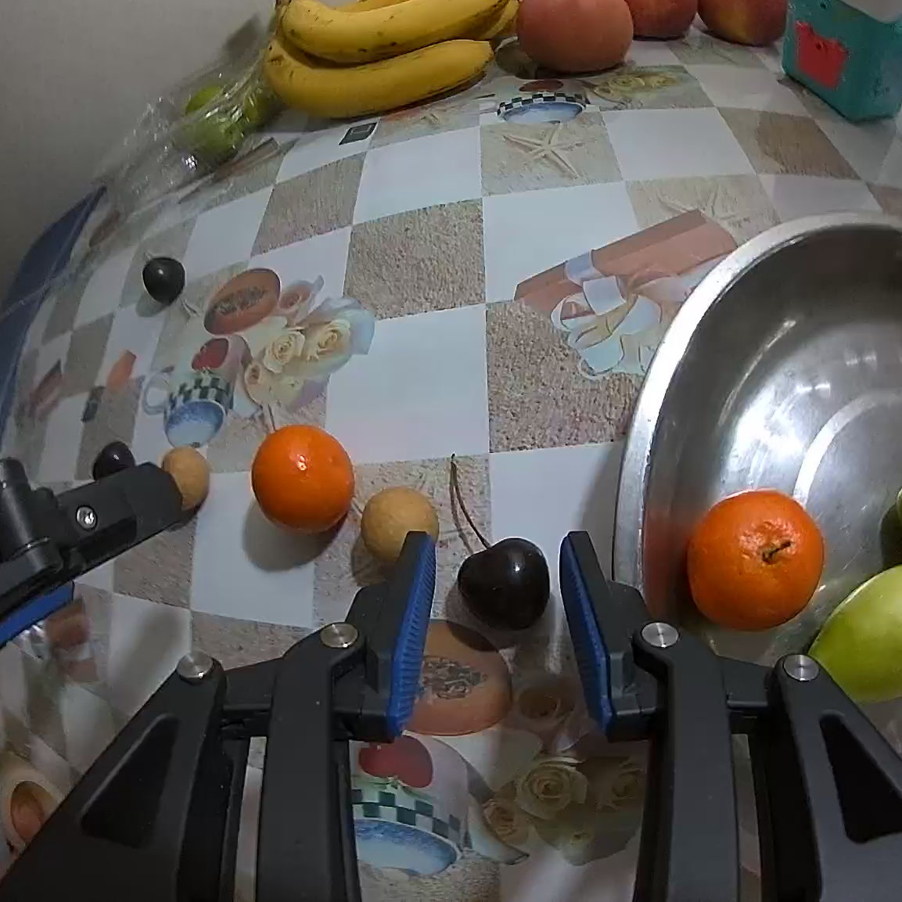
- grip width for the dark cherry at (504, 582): 2.6 cm
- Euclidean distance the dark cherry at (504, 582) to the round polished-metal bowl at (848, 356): 15.0 cm
